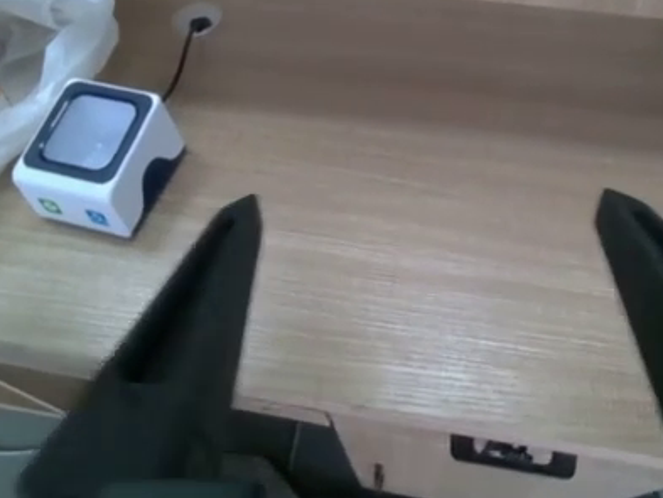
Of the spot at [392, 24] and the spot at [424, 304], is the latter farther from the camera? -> no
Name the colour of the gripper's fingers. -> Black
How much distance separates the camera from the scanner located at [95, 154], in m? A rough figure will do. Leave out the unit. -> 0.46
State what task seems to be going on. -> Possibly scanning items at a counter
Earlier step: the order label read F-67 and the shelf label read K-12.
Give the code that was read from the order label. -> F-67
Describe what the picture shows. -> An open black gripper is held over a light wood-grain surface with a small white and dark boxy device and some translucent plastic at the upper left.
